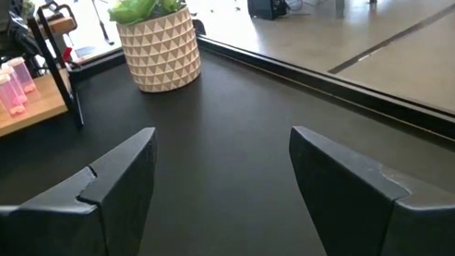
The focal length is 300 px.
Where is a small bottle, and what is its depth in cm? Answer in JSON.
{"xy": [10, 100], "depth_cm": 46.0}
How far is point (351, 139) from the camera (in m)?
0.32
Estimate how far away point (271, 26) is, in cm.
320.1
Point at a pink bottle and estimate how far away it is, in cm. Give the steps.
Position in the image: (16, 63)
Edges: (13, 58), (33, 91)
Size in pixels = √((33 − 13)² + (91 − 58)²) = 39 px
Actual size ≈ 6.5 cm
Depth = focal length × actual size ÷ size in pixels = 300 × 6.5 ÷ 39 = 50.0 cm
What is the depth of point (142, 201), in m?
0.09
